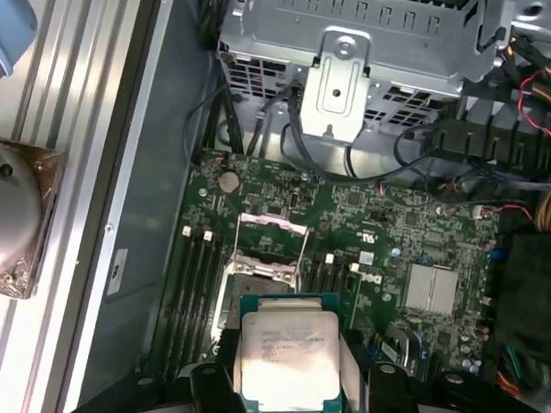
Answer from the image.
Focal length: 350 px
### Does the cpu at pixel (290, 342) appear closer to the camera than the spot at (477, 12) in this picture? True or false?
True

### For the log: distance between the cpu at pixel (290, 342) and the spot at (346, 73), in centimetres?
20.5 cm

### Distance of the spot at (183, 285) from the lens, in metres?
0.339 m

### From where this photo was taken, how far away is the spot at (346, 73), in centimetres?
27.1 cm

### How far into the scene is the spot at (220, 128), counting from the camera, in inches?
14.5 in

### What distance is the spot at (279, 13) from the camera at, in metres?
0.275 m

